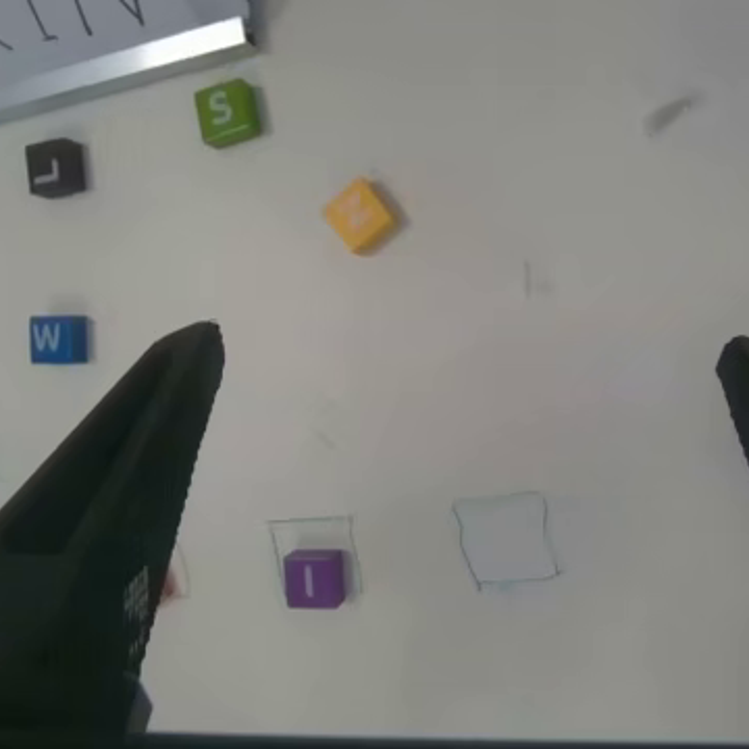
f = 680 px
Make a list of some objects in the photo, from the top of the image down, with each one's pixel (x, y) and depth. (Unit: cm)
1. green letter cube: [227, 111], 37.1 cm
2. black letter cube: [55, 167], 40.0 cm
3. orange letter cube: [358, 215], 35.7 cm
4. blue letter cube: [53, 340], 40.7 cm
5. purple letter cube: [315, 579], 37.3 cm

